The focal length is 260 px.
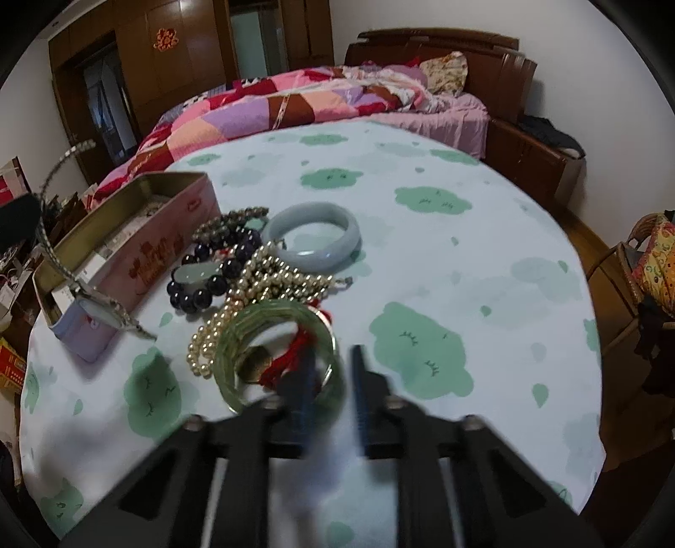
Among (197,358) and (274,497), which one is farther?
(197,358)

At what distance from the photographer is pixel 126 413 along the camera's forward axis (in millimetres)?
110

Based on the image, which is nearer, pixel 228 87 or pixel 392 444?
pixel 392 444

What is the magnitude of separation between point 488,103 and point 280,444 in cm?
180.0

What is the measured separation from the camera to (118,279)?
14.8cm

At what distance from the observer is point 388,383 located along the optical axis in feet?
0.31

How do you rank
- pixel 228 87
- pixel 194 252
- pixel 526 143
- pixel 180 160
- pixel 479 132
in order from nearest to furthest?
pixel 194 252, pixel 180 160, pixel 526 143, pixel 479 132, pixel 228 87

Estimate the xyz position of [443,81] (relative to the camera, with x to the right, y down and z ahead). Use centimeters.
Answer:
(68.6, -124.3, 106.5)

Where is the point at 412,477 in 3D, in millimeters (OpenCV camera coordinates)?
(20, 46, 48)

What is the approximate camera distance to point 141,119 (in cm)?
195.0

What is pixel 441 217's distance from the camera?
0.20 metres

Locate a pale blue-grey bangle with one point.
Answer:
(312, 257)

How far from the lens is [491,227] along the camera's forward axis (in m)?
0.18

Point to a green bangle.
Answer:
(236, 337)

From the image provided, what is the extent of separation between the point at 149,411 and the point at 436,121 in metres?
1.37

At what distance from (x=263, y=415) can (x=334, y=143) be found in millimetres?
338

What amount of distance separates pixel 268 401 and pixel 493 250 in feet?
0.59

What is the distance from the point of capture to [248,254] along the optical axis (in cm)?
16.1

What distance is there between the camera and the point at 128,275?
15.5 cm
